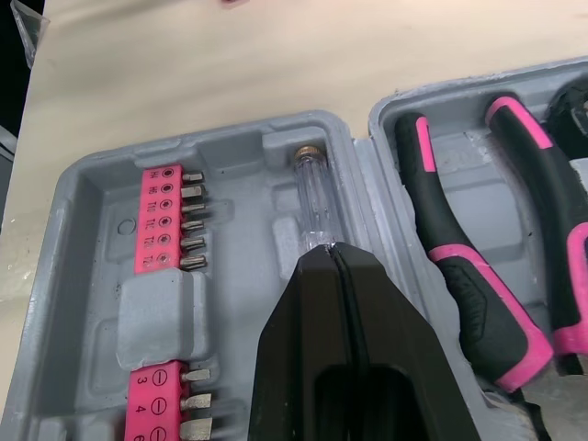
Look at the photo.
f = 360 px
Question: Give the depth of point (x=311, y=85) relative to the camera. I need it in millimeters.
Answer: It's 183 mm away.

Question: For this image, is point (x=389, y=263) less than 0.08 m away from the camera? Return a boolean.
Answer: False

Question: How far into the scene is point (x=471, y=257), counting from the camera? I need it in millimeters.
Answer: Roughly 113 mm.

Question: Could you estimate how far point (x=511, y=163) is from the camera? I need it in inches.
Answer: Looks like 5.3 in.

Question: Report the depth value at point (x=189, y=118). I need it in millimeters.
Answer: Around 183 mm.

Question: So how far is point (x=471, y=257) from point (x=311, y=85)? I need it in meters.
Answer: It's about 0.117 m.

